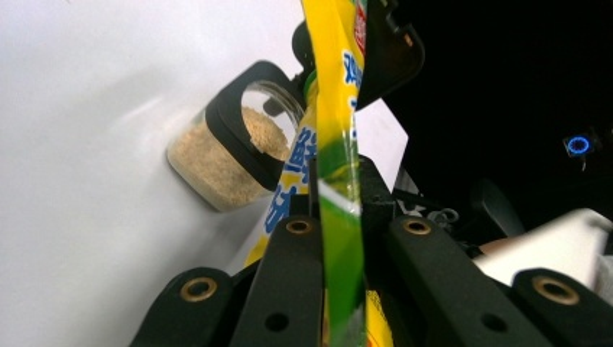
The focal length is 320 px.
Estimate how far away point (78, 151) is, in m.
0.193
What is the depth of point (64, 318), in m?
0.165
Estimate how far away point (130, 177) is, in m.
0.209
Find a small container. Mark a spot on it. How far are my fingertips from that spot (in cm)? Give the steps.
Where the fingertips would meet: pixel (334, 179), depth: about 11.2 cm
Small container: pixel (229, 153), depth: about 18.8 cm
Forward = object depth - fingertip depth = 18.8 - 11.2 = 7.6 cm
Right of the fingertips: about -5.6 cm
Down from the fingertips: about -1.4 cm
Distance = sqrt(forward^2 + right^2 + down^2) = sqrt(7.6^2 + (-5.6)^2 + (-1.4)^2) = 9.5 cm
